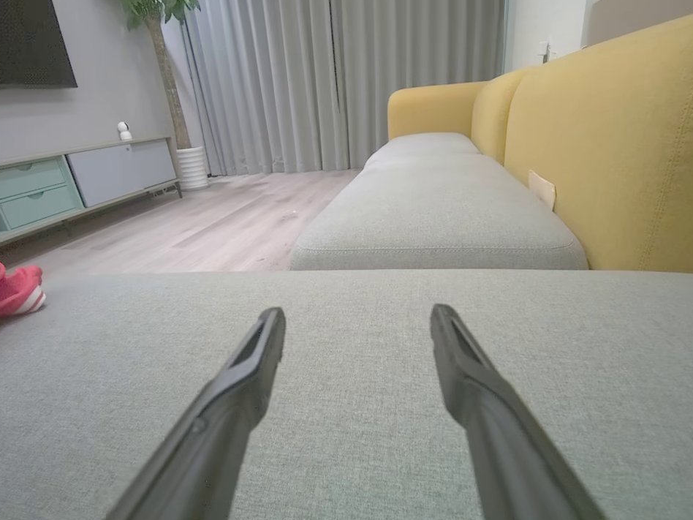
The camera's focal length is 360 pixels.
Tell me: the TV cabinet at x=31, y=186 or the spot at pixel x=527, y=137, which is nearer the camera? The spot at pixel x=527, y=137.
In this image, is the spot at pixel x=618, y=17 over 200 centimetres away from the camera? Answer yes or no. No.
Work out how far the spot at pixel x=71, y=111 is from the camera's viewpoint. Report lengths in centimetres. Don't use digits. Two hundred fifty-nine centimetres.
